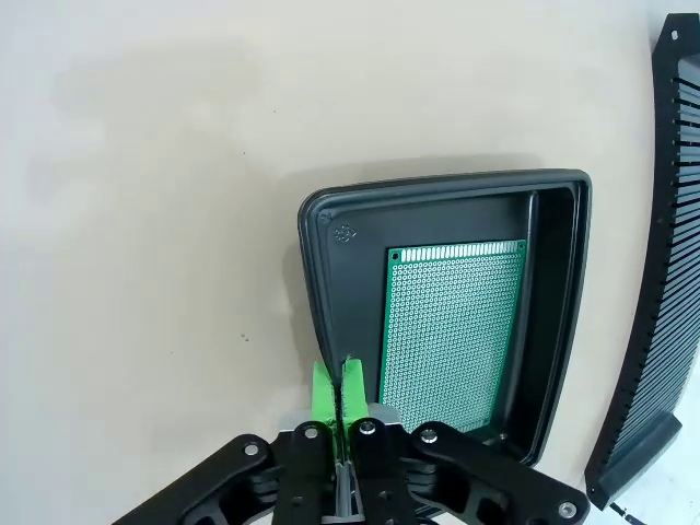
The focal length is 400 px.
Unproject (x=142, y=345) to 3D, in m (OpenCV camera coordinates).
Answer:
(-0.079, 0.029, 0.135)

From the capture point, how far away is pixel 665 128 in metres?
0.21

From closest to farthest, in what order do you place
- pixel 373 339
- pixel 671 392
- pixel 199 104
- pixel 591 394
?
pixel 199 104
pixel 373 339
pixel 591 394
pixel 671 392

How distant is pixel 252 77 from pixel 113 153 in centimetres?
5.4

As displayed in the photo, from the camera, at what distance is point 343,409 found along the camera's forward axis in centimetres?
12.0

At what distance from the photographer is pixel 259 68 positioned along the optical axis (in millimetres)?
122

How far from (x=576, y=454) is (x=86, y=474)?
390 millimetres

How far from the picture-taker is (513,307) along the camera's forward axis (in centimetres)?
18.5

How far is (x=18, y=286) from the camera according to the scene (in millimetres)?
110

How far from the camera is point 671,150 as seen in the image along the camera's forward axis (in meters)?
0.21

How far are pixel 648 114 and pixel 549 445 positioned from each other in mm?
267

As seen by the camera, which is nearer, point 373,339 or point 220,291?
point 220,291

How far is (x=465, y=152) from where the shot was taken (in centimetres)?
16.1

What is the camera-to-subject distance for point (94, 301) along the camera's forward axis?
0.405 feet

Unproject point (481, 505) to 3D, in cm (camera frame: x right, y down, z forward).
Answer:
(3.3, 5.9, 8.3)

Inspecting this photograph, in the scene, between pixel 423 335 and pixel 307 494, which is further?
pixel 423 335

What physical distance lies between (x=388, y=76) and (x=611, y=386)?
0.32 metres
